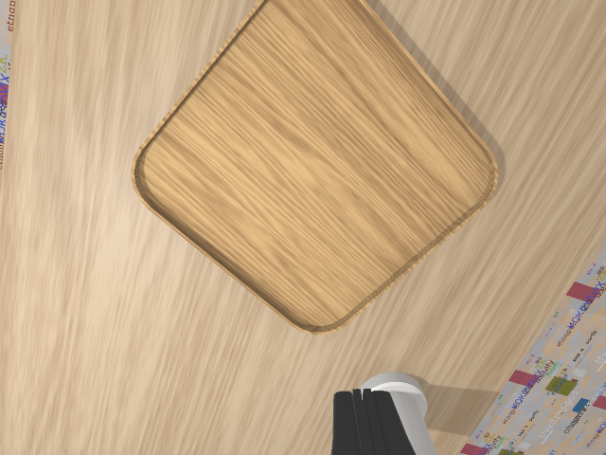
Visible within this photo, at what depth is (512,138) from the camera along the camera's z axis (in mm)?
376

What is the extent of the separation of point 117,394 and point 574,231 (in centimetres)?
59.0

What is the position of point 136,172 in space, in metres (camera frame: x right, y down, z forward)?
(-0.169, -0.055, 0.374)

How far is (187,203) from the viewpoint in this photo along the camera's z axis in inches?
15.43

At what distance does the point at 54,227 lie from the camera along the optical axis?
403mm

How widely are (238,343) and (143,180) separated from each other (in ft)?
0.733

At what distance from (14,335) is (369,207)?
0.454m

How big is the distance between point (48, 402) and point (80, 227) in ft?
0.856

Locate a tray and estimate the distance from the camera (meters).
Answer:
[314,161], 0.378 meters

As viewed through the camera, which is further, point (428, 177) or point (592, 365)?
point (592, 365)

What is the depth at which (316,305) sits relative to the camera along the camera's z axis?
43.6 cm

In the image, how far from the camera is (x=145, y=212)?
398mm

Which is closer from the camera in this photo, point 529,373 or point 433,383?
point 433,383

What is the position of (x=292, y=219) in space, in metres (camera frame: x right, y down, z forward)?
(-0.012, -0.009, 0.399)

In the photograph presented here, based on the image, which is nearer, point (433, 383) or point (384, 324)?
point (384, 324)

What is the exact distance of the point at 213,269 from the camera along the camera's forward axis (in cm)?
42.2

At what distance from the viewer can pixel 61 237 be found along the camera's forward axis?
0.407 metres

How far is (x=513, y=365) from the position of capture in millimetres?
472
